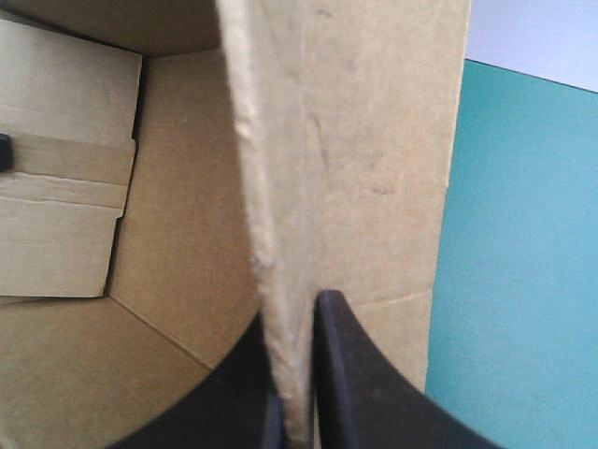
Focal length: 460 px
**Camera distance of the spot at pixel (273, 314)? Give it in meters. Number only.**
0.076

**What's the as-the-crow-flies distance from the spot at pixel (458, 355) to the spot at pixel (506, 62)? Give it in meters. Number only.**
0.319

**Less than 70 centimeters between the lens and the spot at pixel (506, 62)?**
yes

